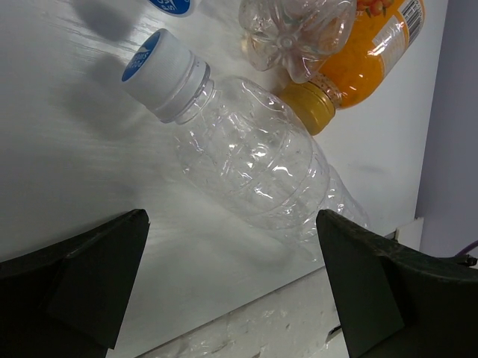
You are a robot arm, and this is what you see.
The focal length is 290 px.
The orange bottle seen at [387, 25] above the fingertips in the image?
yes
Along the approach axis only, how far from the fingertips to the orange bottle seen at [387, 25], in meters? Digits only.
0.117
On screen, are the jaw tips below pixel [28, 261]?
no
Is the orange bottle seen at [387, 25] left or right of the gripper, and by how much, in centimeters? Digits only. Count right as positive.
10.2
